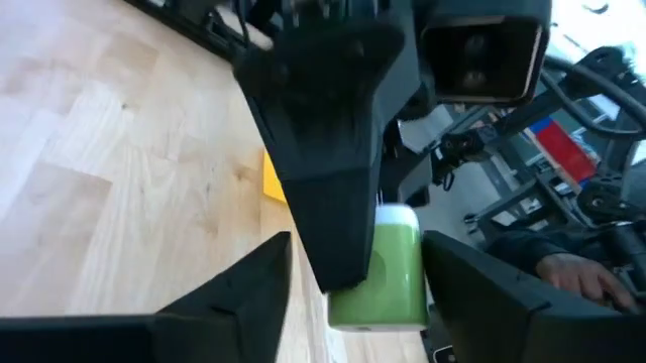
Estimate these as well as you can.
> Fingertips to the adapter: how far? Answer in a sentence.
It measures 0.7 in.
